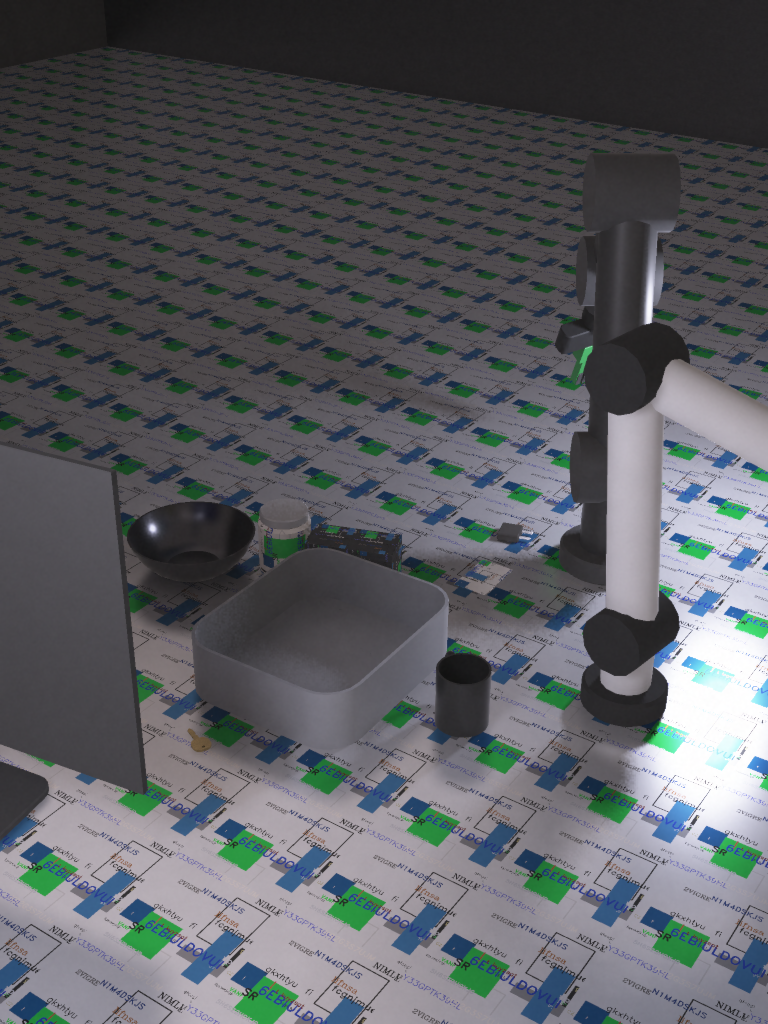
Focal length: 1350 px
How long would a straight line from the plug at [512, 532] to the card at [483, 577] be?
Options: 0.27 m | 0.18 m | 0.39 m | 0.13 m
0.13 m
What's the camera's distance to the bin at [320, 646]?
Options: 6.05 m | 1.86 m | 3.35 m | 1.03 m
1.86 m
How far is the card at [483, 577] from me, looking through this camera?
Options: 1.21 m | 0.72 m | 2.03 m
2.03 m
how far away is the key at [199, 742] from the bin at [320, 646]
Options: 0.15 m | 0.25 m
0.25 m
Ranking the key at [199, 742] and the plug at [512, 532] by distance from the camera, which comes out farther?
Options: the plug | the key
the plug
What depth would a depth sensor at the camera report for pixel [30, 746]?
Options: 1.45 m | 2.64 m
1.45 m
How far does the camera sit from pixel [633, 275]?
Options: 1.86 m | 0.94 m | 0.47 m
1.86 m
